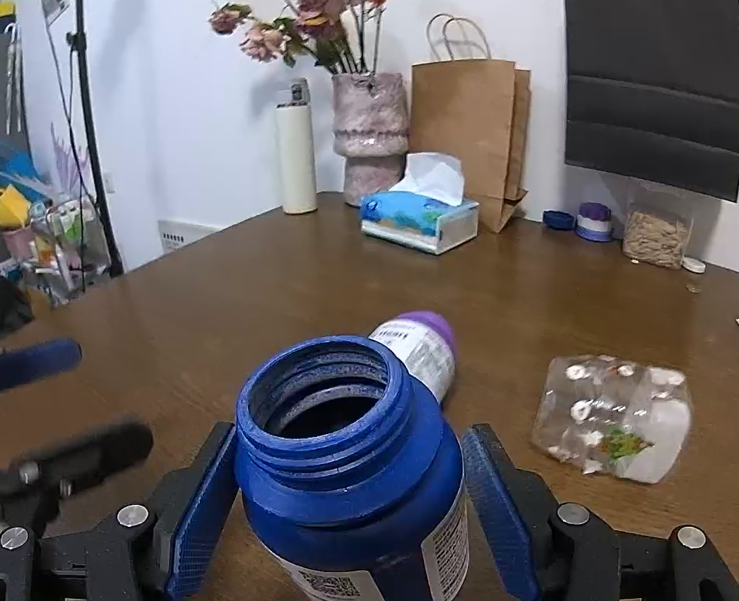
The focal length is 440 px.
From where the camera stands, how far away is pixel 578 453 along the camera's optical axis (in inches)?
9.03

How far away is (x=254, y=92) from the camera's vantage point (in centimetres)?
92.9

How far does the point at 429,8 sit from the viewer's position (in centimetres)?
63.5

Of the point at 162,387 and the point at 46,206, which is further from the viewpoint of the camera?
the point at 46,206

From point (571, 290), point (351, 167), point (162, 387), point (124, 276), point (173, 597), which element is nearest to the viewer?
point (173, 597)

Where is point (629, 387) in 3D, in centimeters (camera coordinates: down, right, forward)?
(4.9, 15.0, 21.4)

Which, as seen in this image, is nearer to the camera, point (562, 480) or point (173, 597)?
point (173, 597)

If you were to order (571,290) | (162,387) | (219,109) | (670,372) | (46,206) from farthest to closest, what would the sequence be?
(46,206), (219,109), (571,290), (162,387), (670,372)

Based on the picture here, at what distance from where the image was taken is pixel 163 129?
1.172 metres

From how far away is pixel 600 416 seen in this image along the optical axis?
8.39 inches

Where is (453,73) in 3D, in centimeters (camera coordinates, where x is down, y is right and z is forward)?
(-36.5, 13.8, 62.2)

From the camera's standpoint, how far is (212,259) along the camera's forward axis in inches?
22.44

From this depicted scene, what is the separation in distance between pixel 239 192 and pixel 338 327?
829 mm

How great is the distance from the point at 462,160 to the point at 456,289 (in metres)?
0.279

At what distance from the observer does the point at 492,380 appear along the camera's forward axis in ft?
1.067

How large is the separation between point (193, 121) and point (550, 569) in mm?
1278

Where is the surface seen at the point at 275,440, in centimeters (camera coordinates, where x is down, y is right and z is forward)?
(3.0, -2.0, 8.8)

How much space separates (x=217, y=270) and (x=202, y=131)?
29.35 inches

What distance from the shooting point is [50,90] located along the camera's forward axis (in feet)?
5.199

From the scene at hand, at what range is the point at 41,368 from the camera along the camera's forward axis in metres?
0.180

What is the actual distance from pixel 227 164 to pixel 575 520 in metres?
1.166

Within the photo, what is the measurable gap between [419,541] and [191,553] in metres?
0.052

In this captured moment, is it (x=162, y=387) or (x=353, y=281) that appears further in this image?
(x=353, y=281)
